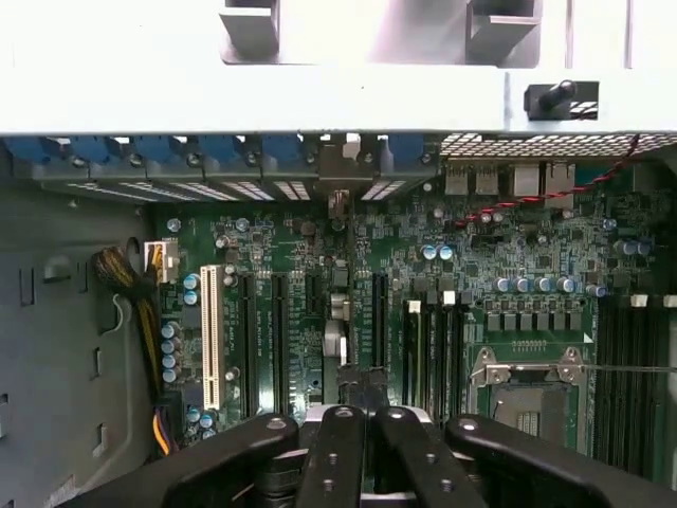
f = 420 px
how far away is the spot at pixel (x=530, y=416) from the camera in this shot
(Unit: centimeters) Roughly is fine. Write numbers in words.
twenty-six centimetres
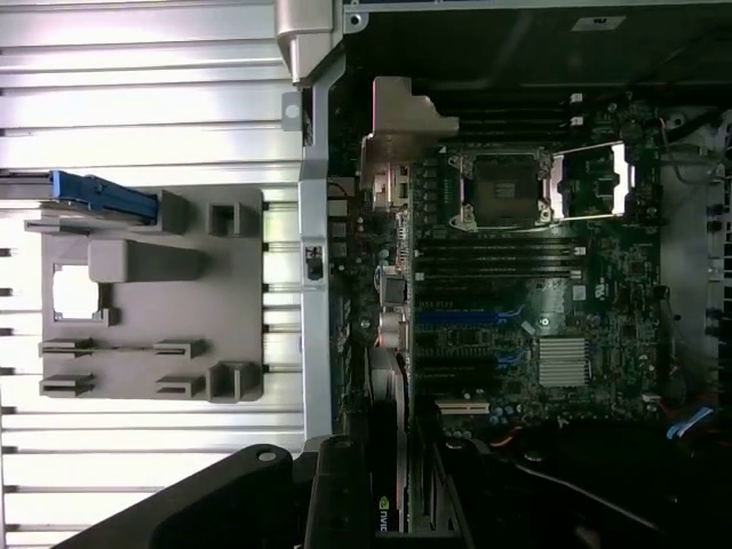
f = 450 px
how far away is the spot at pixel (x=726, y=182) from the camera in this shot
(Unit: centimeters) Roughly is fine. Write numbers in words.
forty centimetres
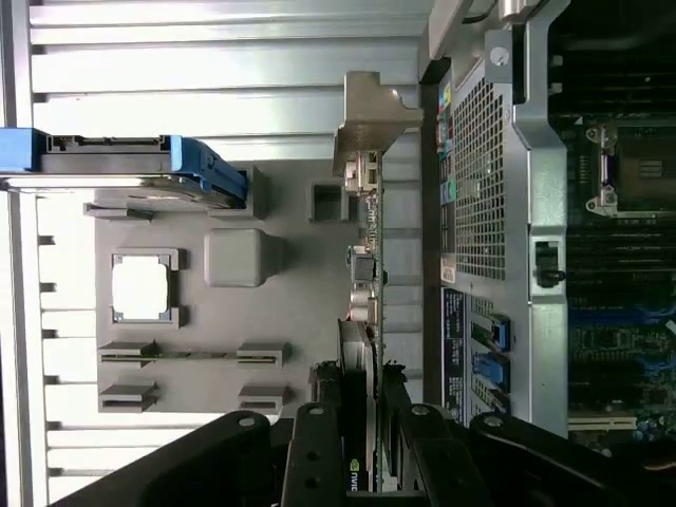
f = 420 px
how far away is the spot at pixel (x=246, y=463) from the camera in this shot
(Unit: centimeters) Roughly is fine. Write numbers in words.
ten centimetres
